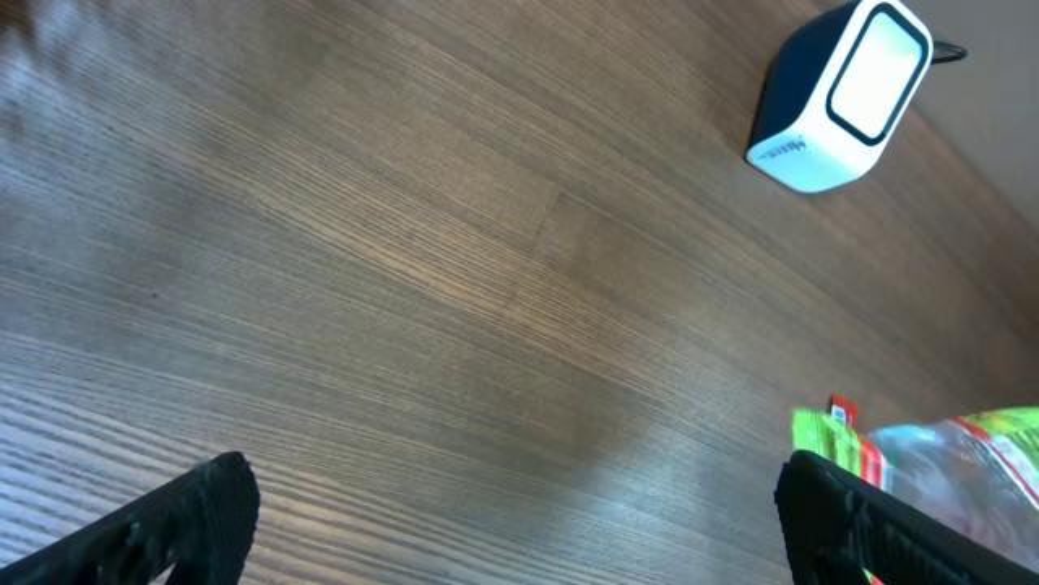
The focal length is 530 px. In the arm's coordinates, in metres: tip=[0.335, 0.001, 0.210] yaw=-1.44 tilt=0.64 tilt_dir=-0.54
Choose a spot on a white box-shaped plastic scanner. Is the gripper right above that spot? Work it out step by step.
White box-shaped plastic scanner: pixel (853, 62)
Where the gripper would land: (354, 362)
Offset right in the picture: about 0.326 m
Offset up in the picture: about 0.207 m
Picture right, in the arm's axes = (cos(yaw), sin(yaw)) = (cos(-1.44), sin(-1.44)) = (0.130, -0.991)
Picture up, in the arm's axes = (-sin(yaw), cos(yaw)) = (0.991, 0.130)
Move = offset right * picture right + offset up * picture up = 0.326 * (0.130, -0.991) + 0.207 * (0.991, 0.130) = (0.248, -0.296) m
Target = tip + move = (0.335, 0.001) + (0.248, -0.296) = (0.583, -0.295) m
Distance to move = sqrt(0.248^2 + (-0.296)^2) = 0.386 m
Lined up (within 0.02 m)? 0.386 >= 0.02, so no
